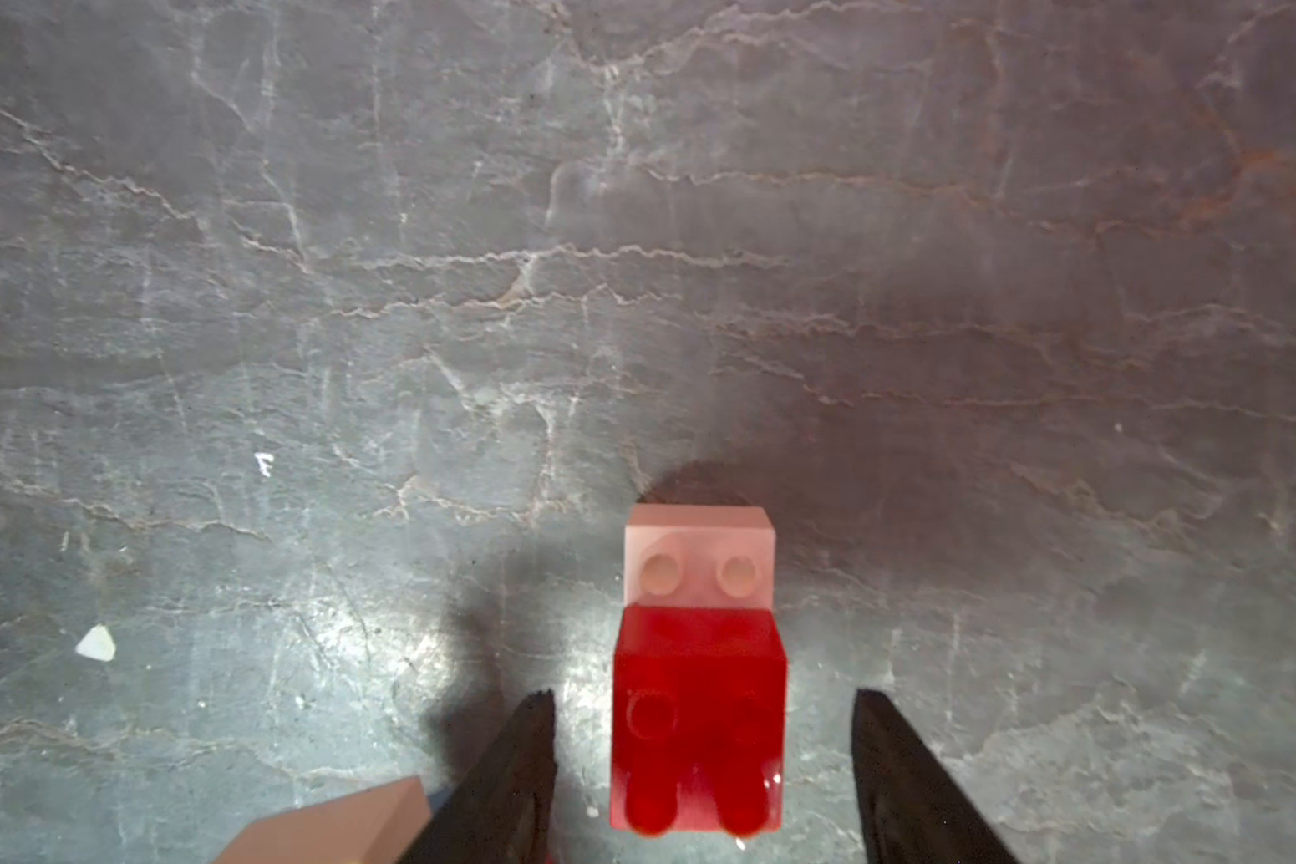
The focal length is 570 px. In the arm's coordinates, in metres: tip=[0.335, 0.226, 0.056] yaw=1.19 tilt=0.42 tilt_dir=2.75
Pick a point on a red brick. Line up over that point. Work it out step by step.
Red brick: at (699, 682)
Going straight down, the gripper lands at: (699, 718)
Error right in the image ≈ 0.000 m
Error up in the image ≈ 0.005 m
Image right, in the arm's axes = (cos(yaw), sin(yaw)) = (cos(1.19), sin(1.19)) = (0.372, 0.928)
Image up, in the arm's axes = (-sin(yaw), cos(yaw)) = (-0.928, 0.372)
Move = error right * image right + error up * image up = 0.000 * (0.372, 0.928) + 0.005 * (-0.928, 0.372) = (-0.005, 0.002) m
New position = tip + move = (0.335, 0.226) + (-0.005, 0.002) = (0.330, 0.228) m
Distance to move = sqrt((-0.005)^2 + 0.002^2) = 0.005 m
Lined up before the move (within 0.02 m)? 0.005 < 0.02, so yes
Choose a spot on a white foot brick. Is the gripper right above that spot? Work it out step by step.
White foot brick: at (699, 556)
Going straight down, the gripper lands at: (699, 718)
Error right in the image ≈ 0.000 m
Error up in the image ≈ 0.022 m
Image right, in the arm's axes = (cos(yaw), sin(yaw)) = (cos(1.19), sin(1.19)) = (0.372, 0.928)
Image up, in the arm's axes = (-sin(yaw), cos(yaw)) = (-0.928, 0.372)
Move = error right * image right + error up * image up = 0.000 * (0.372, 0.928) + 0.022 * (-0.928, 0.372) = (-0.020, 0.008) m
New position = tip + move = (0.335, 0.226) + (-0.020, 0.008) = (0.315, 0.234) m
Distance to move = sqrt((-0.020)^2 + 0.008^2) = 0.022 m
Lined up (within 0.02 m)? 0.022 >= 0.02, so no
